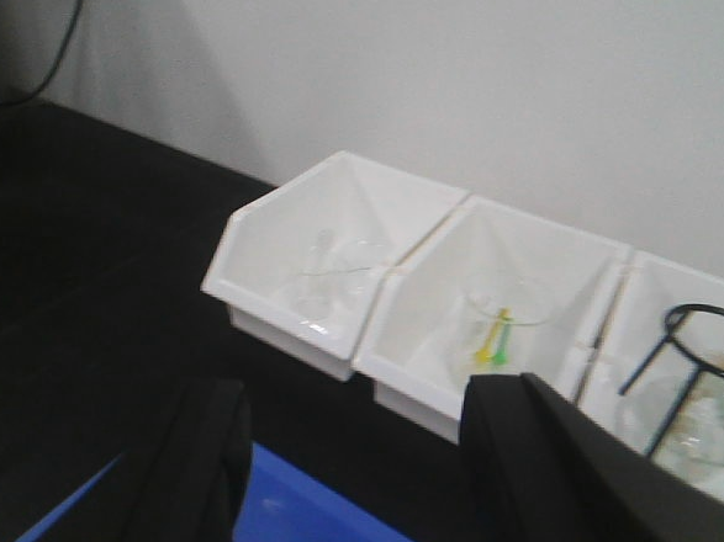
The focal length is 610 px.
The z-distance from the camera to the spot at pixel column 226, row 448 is 97 mm.
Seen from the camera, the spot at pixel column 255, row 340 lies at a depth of 612 mm.
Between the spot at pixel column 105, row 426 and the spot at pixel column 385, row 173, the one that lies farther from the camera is the spot at pixel column 385, row 173.
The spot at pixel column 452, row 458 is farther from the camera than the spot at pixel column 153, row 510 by 429 mm.
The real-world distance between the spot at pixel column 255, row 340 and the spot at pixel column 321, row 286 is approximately 91 mm.
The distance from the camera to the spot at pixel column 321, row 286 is 650 mm.
